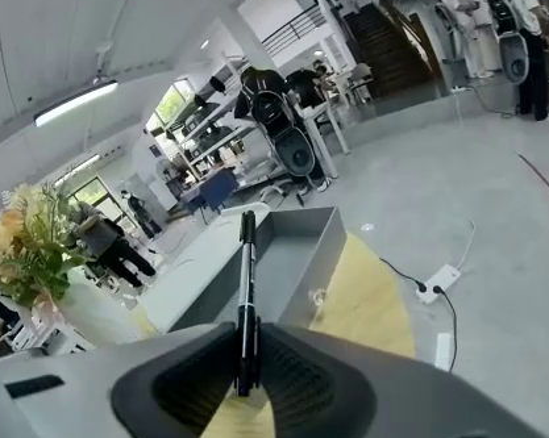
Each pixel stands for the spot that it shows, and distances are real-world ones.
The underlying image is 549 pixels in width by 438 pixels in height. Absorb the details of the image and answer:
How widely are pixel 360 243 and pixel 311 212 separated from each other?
7.9 cm

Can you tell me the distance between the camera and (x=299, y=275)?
10.23 inches

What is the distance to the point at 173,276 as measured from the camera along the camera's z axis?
28.0cm

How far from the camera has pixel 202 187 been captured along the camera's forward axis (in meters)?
2.588

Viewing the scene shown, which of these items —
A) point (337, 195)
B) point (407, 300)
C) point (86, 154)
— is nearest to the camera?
point (407, 300)

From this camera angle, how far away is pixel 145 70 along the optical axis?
2.455m

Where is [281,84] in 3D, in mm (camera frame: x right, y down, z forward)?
(86, -1230, 1644)

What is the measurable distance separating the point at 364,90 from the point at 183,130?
11.793 ft

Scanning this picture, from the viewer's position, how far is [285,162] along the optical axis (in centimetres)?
184.3

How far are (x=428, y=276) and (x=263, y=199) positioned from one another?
83.04 inches

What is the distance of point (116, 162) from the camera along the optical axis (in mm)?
4250

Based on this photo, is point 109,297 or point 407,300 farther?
point 407,300

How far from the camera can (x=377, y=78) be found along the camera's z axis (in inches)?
131.19

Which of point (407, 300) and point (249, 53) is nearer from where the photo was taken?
point (407, 300)

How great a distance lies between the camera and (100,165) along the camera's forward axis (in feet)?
12.887

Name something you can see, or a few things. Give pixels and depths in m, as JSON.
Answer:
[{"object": "pen", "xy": [246, 292], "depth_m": 0.125}, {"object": "box", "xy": [299, 241], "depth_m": 0.316}]

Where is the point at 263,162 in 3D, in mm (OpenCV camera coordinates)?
(-128, -734, 2522)

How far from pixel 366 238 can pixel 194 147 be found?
343.2 cm
